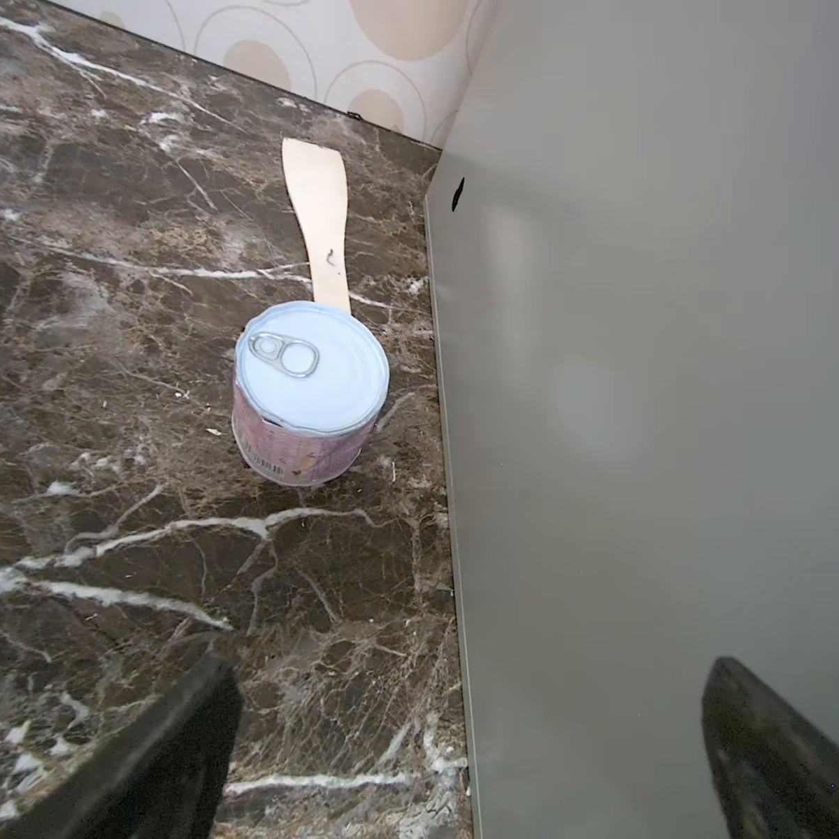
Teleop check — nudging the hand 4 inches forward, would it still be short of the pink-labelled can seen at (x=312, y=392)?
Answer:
Yep.
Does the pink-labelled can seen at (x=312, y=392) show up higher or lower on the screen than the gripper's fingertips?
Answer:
Higher.
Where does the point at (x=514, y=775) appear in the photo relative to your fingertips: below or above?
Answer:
Below.
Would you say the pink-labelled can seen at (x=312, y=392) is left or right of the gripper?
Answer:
Left.
